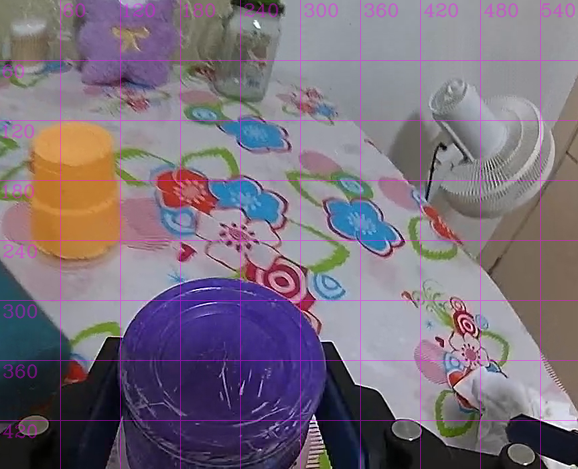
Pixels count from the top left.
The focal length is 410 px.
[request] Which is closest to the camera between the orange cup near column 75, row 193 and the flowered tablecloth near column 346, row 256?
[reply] the orange cup
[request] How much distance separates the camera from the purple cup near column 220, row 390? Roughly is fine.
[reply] approximately 4 inches
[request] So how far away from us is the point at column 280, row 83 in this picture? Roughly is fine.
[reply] approximately 26 inches
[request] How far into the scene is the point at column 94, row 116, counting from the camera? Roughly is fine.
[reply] approximately 16 inches
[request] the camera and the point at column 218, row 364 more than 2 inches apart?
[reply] yes
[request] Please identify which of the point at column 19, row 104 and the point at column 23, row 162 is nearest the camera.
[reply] the point at column 23, row 162
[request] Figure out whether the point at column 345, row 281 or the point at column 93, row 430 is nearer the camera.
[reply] the point at column 93, row 430
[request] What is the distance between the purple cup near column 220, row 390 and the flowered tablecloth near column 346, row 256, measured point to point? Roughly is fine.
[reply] approximately 10 inches
